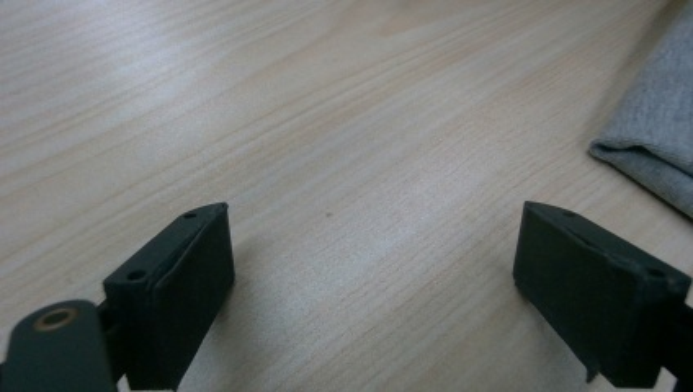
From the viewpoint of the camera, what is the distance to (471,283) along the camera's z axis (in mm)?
103

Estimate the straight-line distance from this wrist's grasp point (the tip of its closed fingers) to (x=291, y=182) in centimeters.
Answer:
3.1

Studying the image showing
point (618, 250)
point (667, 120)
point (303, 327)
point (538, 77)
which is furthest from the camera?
point (538, 77)

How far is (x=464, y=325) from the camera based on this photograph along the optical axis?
3.83 inches

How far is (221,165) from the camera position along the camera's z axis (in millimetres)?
121

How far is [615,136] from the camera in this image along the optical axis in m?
0.119

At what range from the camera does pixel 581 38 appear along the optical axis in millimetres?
155

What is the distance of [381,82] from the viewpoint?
0.458ft

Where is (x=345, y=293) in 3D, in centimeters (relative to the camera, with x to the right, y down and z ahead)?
(0.0, 2.8, 10.1)

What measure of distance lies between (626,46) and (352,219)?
14.5 cm

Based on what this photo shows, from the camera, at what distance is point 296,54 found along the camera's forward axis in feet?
0.481

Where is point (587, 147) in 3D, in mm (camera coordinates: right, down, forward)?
(86, -17, 126)

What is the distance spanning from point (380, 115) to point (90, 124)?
0.347ft

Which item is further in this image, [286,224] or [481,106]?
[481,106]

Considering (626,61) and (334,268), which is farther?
(626,61)

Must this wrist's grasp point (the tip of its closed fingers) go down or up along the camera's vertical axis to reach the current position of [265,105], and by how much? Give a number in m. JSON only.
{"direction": "up", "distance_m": 0.042}

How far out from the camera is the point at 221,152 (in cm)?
12.3

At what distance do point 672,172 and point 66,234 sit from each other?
7.55 inches

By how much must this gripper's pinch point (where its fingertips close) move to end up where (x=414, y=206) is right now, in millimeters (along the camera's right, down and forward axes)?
(12, -4, 1)

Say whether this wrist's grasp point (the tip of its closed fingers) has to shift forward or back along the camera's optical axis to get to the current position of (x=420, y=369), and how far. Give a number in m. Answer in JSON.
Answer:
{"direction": "back", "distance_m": 0.022}

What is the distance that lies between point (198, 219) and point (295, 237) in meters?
0.036

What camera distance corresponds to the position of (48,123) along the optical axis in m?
0.131

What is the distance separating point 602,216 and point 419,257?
0.062m

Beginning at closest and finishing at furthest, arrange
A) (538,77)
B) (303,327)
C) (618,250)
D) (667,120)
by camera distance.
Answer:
(618,250) → (303,327) → (667,120) → (538,77)

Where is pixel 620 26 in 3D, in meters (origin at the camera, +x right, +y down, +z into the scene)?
(0.123, -0.077, 0.159)

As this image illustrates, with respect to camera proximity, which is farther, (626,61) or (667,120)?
(626,61)

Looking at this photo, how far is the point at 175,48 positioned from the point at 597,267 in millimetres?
163
